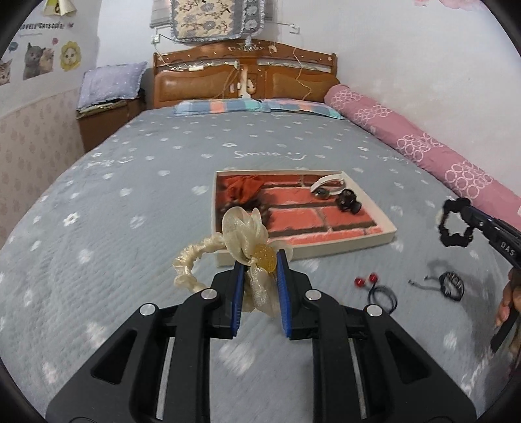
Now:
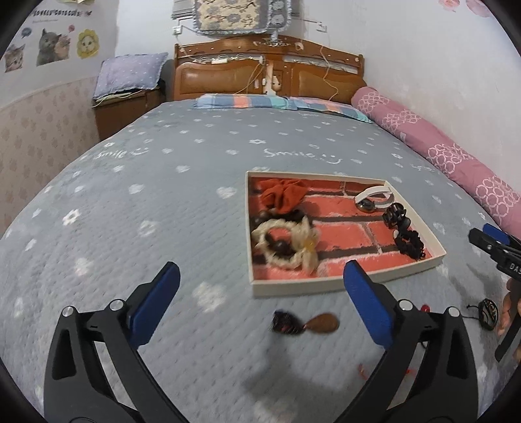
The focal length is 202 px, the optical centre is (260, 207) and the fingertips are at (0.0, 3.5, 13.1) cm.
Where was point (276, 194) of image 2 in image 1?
[236, 187]
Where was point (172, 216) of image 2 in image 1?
[156, 211]
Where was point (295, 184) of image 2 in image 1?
[252, 179]
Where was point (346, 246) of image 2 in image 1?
[298, 226]
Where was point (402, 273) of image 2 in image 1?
[350, 247]
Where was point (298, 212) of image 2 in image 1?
[256, 201]
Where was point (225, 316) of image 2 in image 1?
[198, 280]
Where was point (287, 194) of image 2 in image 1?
[245, 187]
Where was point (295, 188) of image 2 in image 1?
[251, 182]
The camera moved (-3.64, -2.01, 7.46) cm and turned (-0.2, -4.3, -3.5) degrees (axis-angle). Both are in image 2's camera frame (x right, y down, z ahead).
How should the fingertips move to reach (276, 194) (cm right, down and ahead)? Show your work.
Same point in image 1: (236, 187)
Lens distortion: small
Corrected for the turn = (236, 187) rotated by (0.2, 4.3, 3.5) degrees = (253, 185)
Parallax in x = 253 − 276 = -23 px
Pixels from centre = 253 − 260 = -7 px
Depth = (focal length × move right − pixels from centre × move ahead) / parallax = (202 × (-3.64) − (-7) × 7.46) / (-23) = (-735.28 − (-52.22)) / (-23) = -683.06 / (-23) = 29.7 cm
Right of the camera = (x − centre x) × depth / focal length = (276 − 260) × 29.7 / 202 = 2.4 cm
Down from the camera = (y − centre y) × depth / focal length = (194 − 207) × 29.7 / 202 = -1.9 cm
From the fingertips = (right, down, depth) − fingertips = (2.4, -1.9, 29.7) − (0.0, 3.5, 13.1) = (2.4, -5.4, 16.6) cm
Would the fingertips close on that exact spot? no
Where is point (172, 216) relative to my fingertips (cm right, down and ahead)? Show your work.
Same point in image 1: (156, 211)
Lens distortion: small
Corrected for the turn = (156, 211) rotated by (0.2, 4.3, 3.5) degrees = (174, 204)
Parallax in y = 204 − 216 = -12 px
Pixels from centre = 204 − 207 = -3 px
Depth = (focal length × move down − pixels from centre × move ahead) / parallax = (202 × (-2.01) − (-3) × 7.46) / (-12) = (-406.02 − (-22.38)) / (-12) = -383.64 / (-12) = 32.0 cm
Right of the camera ≈ -15.0 cm
Down from the camera ≈ 1.6 cm
From the fingertips = (right, down, depth) − fingertips = (-15.0, 1.6, 32.0) − (0.0, 3.5, 13.1) = (-15.0, -1.9, 18.9) cm
Would the fingertips close on that exact spot? no
